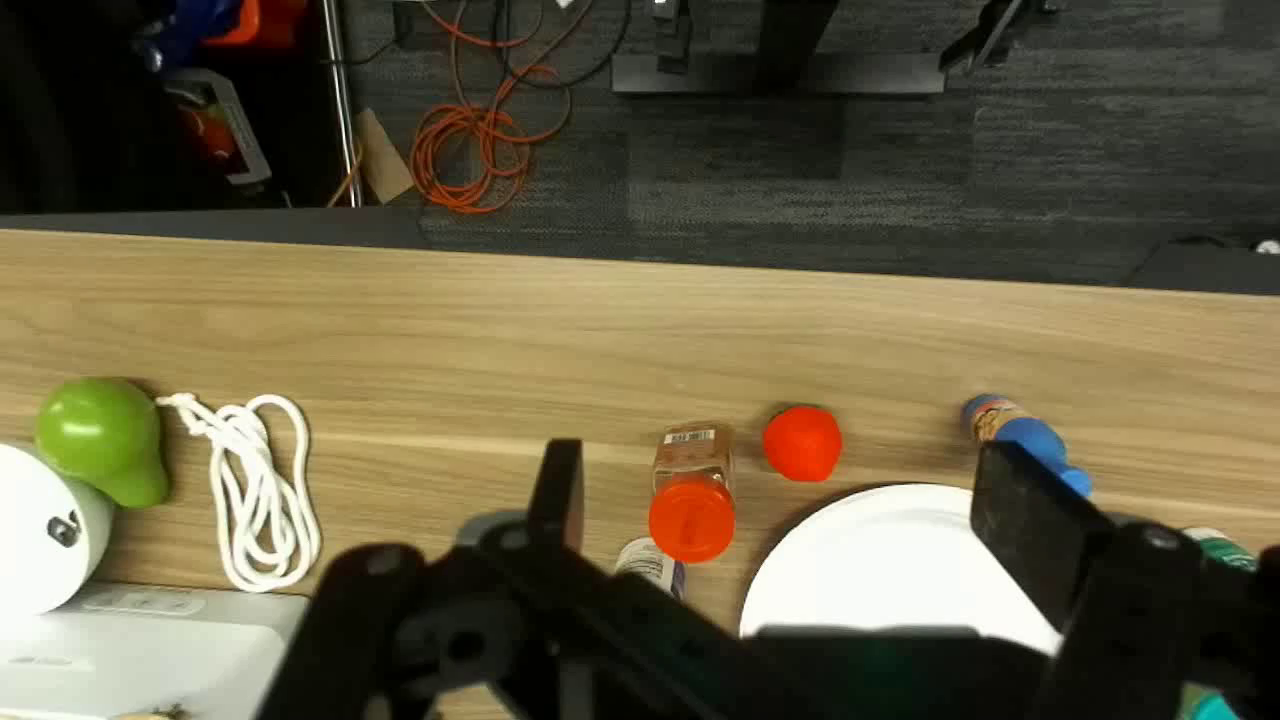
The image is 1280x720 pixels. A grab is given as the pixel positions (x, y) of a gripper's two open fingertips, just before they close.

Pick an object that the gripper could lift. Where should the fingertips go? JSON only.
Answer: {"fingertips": [[633, 490], [754, 510]]}

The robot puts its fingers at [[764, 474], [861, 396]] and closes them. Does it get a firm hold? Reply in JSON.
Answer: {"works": false, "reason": "blocked"}

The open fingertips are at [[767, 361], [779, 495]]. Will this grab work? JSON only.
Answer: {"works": false, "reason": "blocked"}

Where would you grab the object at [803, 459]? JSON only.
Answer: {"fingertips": [[795, 384], [807, 486]]}

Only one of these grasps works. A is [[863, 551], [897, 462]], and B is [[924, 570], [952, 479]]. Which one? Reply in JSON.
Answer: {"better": "A", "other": "off_balance"}

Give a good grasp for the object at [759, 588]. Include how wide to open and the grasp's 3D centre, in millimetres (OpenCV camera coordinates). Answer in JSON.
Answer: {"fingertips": [[780, 503], [858, 564]], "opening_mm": 64, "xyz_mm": [111, 108, 466]}

